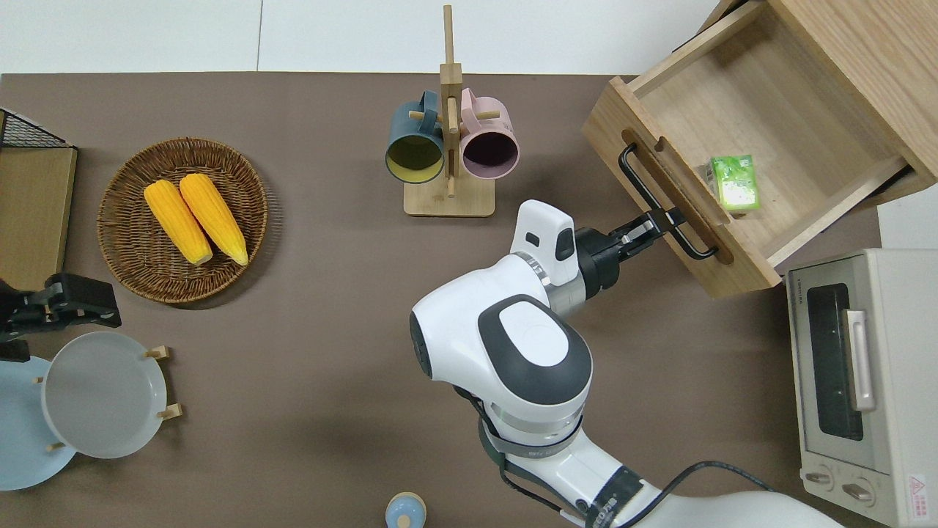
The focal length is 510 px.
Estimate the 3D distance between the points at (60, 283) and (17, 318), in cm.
4.4
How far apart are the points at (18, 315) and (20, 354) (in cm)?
11.6
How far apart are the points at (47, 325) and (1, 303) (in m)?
0.052
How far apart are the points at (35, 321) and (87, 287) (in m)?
0.048
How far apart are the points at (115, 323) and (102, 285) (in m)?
0.058
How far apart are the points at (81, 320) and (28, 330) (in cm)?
4.1
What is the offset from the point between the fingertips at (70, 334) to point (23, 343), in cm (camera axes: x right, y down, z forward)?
-4.2, 0.8, -0.7
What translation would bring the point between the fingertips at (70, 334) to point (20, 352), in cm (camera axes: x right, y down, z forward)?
-3.9, 1.6, -1.4
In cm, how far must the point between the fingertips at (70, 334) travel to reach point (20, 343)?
4.4
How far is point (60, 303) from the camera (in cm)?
42.8
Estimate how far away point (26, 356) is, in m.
0.508
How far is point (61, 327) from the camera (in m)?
0.458
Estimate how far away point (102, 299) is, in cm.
47.3
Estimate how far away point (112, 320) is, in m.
0.511
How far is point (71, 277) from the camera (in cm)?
43.9
